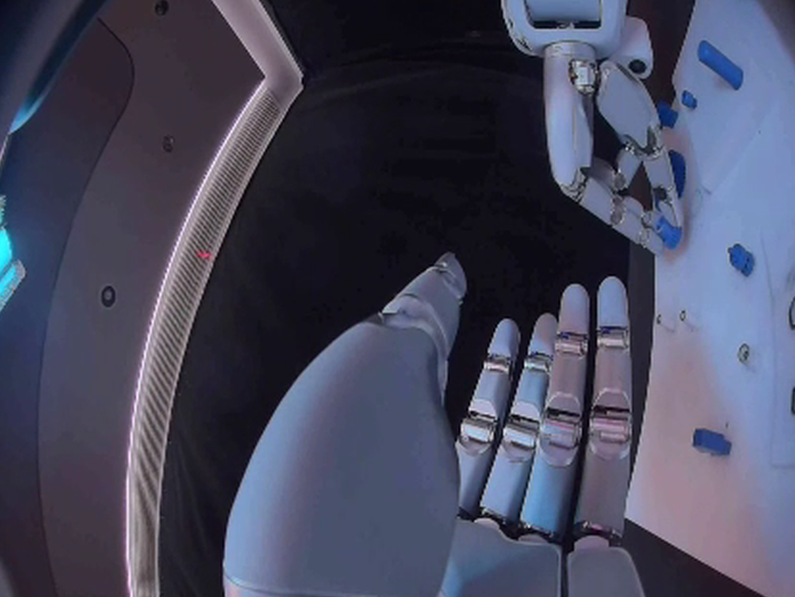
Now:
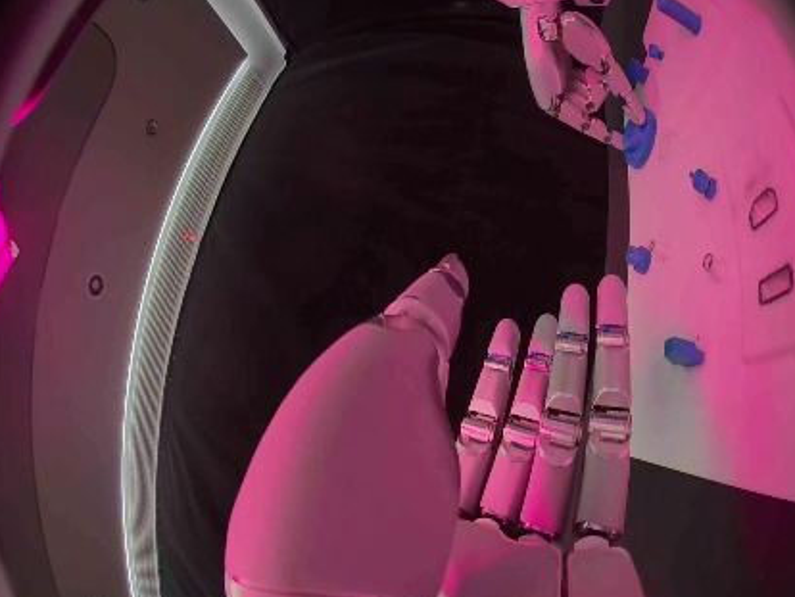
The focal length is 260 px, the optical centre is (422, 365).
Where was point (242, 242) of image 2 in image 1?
[255, 265]
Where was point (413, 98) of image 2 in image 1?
[428, 128]
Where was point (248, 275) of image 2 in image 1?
[260, 299]
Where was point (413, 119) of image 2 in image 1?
[428, 150]
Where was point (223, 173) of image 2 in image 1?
[238, 194]
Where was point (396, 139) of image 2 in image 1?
[411, 169]
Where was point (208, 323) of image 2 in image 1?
[219, 343]
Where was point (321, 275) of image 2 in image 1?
[333, 305]
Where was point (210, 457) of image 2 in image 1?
[216, 477]
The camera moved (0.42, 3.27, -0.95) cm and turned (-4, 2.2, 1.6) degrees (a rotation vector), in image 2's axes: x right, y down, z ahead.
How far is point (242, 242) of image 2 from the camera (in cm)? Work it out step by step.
Match in image 1: (255, 265)
Lens distortion: too large to triangulate
Depth by eye: about 92.6 cm
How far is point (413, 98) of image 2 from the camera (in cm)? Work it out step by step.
Match in image 1: (428, 128)
Lens distortion: too large to triangulate
Depth by eye: about 77.7 cm
